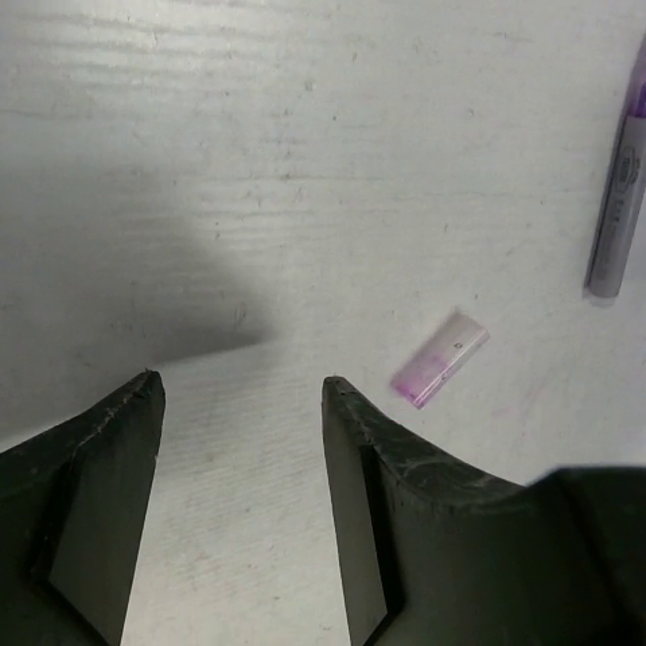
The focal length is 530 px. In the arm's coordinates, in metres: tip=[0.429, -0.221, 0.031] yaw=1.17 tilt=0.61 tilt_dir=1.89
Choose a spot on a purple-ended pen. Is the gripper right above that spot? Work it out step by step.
Purple-ended pen: at (638, 140)
Going straight down, the gripper lands at: (219, 362)
Error right in the picture ≈ 0.157 m
Error up in the picture ≈ 0.056 m
Picture right, in the arm's axes = (cos(yaw), sin(yaw)) = (cos(1.17), sin(1.17)) = (0.390, 0.921)
Picture up, in the arm's axes = (-sin(yaw), cos(yaw)) = (-0.921, 0.390)
Move = error right * picture right + error up * picture up = 0.157 * (0.390, 0.921) + 0.056 * (-0.921, 0.390) = (0.010, 0.166) m
Target = tip + move = (0.429, -0.221) + (0.010, 0.166) = (0.439, -0.055) m
Length of the move = sqrt(0.010^2 + 0.166^2) = 0.166 m
Lined up (within 0.02 m)? 0.166 >= 0.02, so no
